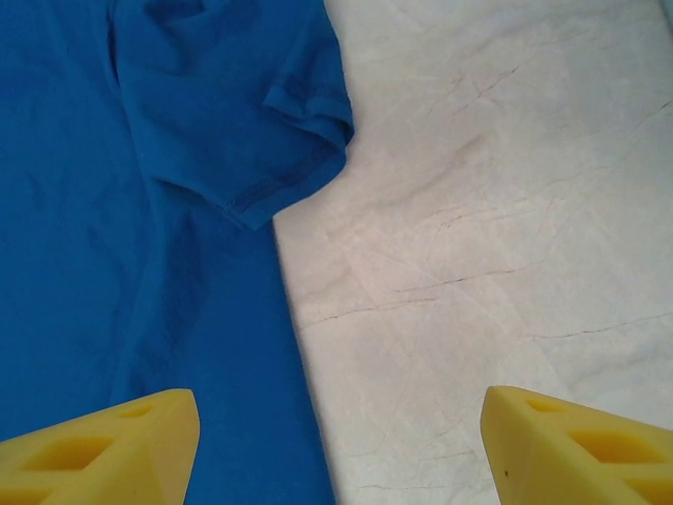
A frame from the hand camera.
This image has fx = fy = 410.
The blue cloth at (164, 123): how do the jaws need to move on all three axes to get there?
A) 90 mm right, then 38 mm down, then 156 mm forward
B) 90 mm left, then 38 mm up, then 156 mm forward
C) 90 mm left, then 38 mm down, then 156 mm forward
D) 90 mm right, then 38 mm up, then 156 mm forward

B

